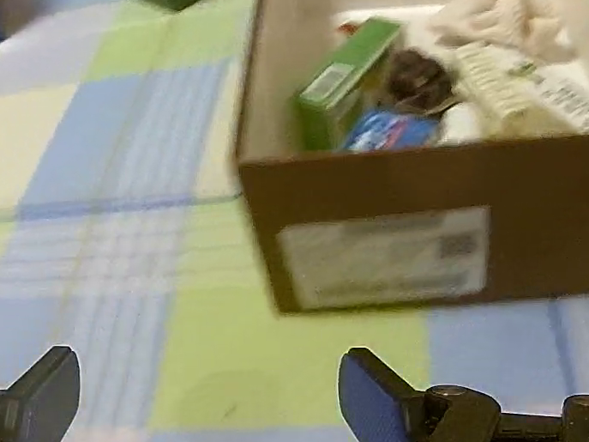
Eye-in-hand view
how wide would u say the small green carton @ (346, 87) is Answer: about 4.5 cm
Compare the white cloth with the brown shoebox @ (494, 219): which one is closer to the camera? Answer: the brown shoebox
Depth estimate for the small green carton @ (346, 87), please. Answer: about 41.4 cm
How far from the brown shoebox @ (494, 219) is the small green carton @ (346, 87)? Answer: about 15.8 cm
